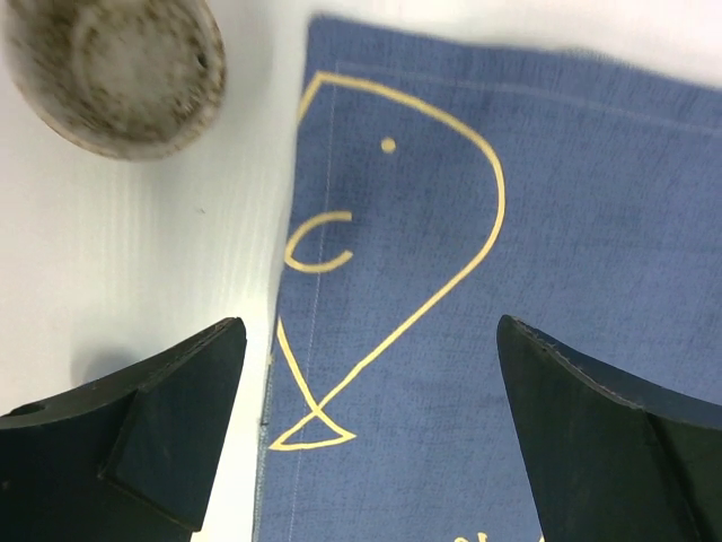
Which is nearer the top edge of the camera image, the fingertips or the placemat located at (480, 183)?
the placemat located at (480, 183)
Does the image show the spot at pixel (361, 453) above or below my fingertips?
below
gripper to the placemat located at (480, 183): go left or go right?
right
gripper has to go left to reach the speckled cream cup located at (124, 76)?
yes
